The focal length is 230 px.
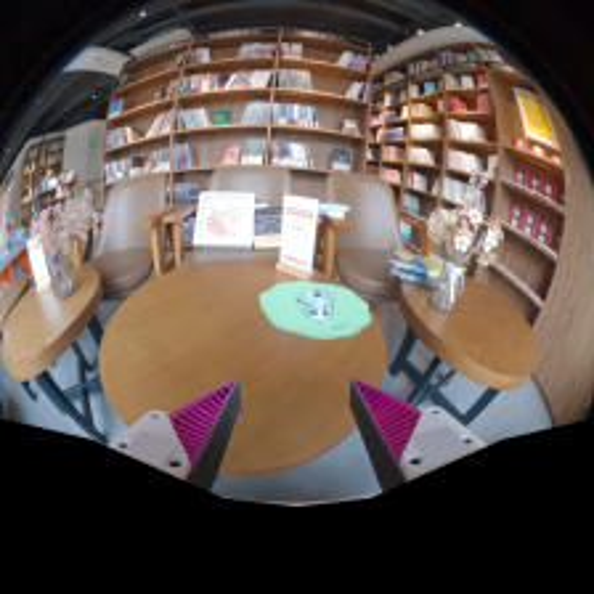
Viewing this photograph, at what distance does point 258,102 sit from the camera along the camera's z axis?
1.44 metres

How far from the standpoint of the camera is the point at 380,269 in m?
1.01

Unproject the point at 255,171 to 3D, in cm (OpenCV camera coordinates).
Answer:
(-22.4, -67.8, 111.6)

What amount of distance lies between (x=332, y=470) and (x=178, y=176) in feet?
8.17

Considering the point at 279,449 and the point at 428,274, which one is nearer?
the point at 279,449

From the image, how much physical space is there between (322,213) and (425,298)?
0.54 m

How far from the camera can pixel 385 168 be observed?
3.37 m

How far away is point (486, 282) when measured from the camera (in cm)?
159.1

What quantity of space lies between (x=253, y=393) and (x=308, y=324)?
195 mm

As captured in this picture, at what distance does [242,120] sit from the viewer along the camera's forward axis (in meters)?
1.52

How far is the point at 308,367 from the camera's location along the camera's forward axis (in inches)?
14.76

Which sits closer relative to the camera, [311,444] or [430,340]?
[311,444]

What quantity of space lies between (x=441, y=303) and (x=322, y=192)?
2.00 metres

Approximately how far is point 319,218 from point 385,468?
0.93 m

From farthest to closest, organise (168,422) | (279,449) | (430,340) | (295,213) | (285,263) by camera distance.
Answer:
(285,263)
(295,213)
(430,340)
(279,449)
(168,422)

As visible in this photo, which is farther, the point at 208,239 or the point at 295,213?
the point at 208,239

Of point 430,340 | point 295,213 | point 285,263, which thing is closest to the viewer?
point 430,340

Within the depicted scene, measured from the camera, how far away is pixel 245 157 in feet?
5.62

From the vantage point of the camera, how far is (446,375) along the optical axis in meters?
0.86

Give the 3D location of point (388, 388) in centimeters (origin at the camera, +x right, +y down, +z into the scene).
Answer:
(42.0, 42.6, 95.4)

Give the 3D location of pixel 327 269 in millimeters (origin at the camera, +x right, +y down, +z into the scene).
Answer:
(134, -120, 1019)

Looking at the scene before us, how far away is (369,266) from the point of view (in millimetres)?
1033

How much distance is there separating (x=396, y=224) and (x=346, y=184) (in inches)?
15.53
